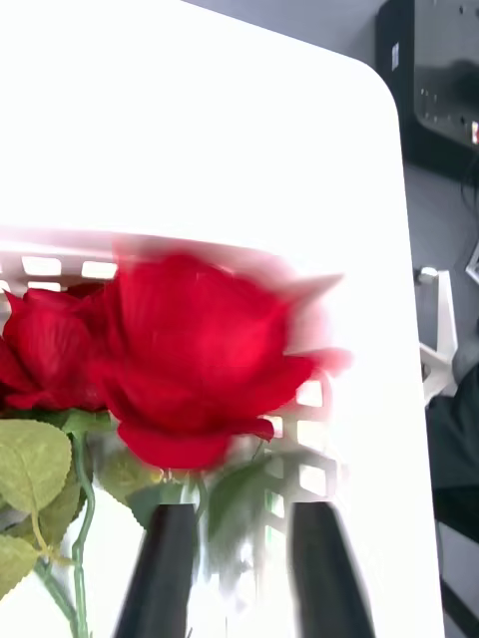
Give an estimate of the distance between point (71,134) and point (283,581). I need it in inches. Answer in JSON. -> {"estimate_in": 13}
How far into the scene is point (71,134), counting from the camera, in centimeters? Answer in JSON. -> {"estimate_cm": 26}
